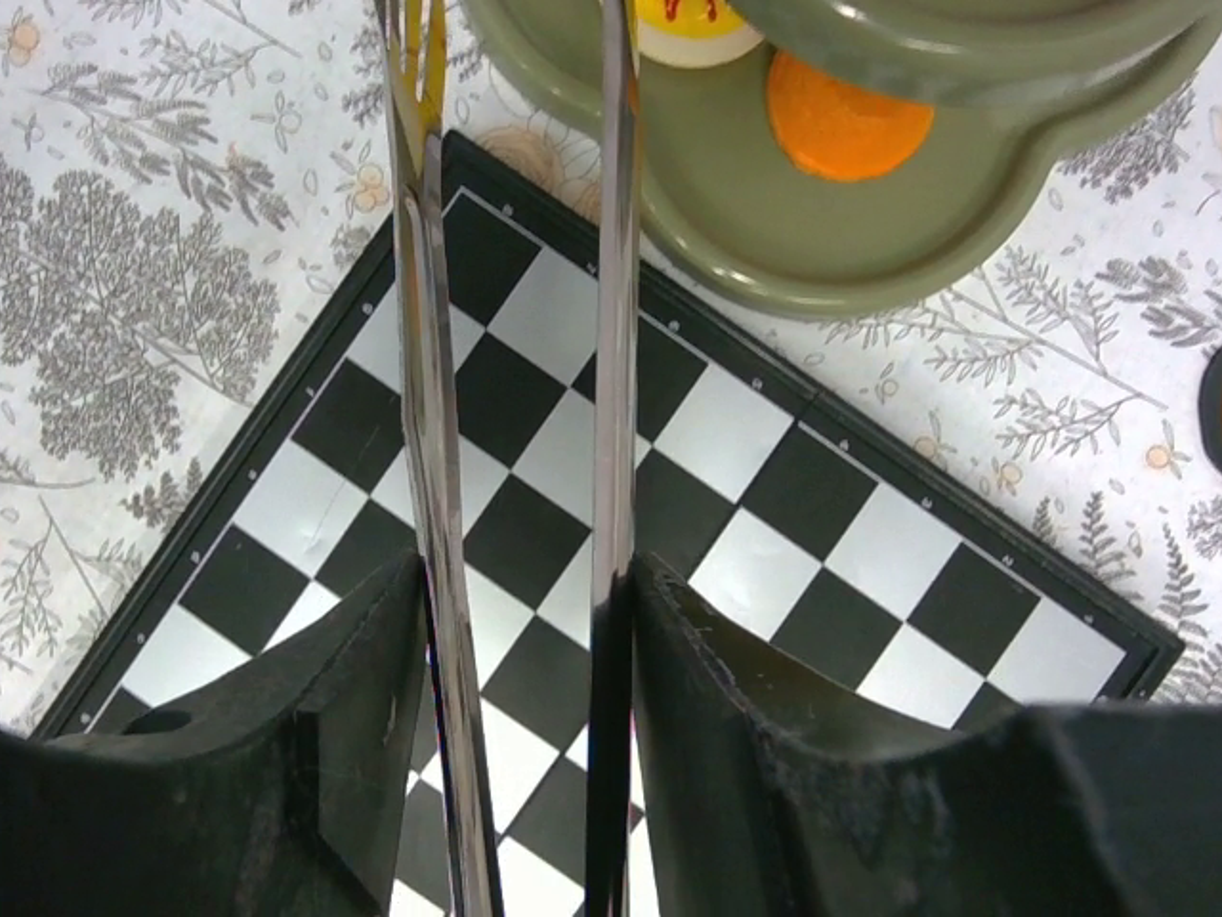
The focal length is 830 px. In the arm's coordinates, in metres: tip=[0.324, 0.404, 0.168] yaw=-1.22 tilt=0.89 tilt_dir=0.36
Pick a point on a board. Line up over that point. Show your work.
Board: at (821, 533)
Where the gripper would land: (537, 526)
Offset right in the picture ≈ 0.099 m
Offset up in the picture ≈ -0.003 m
Picture right, in the arm's axes = (cos(yaw), sin(yaw)) = (cos(-1.22), sin(-1.22)) = (0.344, -0.939)
Picture up, in the arm's axes = (-sin(yaw), cos(yaw)) = (0.939, 0.344)
Move = offset right × picture right + offset up × picture up = 0.099 × (0.344, -0.939) + (-0.003) × (0.939, 0.344) = (0.031, -0.094) m
Goal = tip + move = (0.324, 0.404) + (0.031, -0.094) = (0.355, 0.310) m
Length of the move = √(0.031² + (-0.094)²) = 0.099 m
Lined up before the move (within 0.02 m)? 0.099 ≥ 0.02, so no
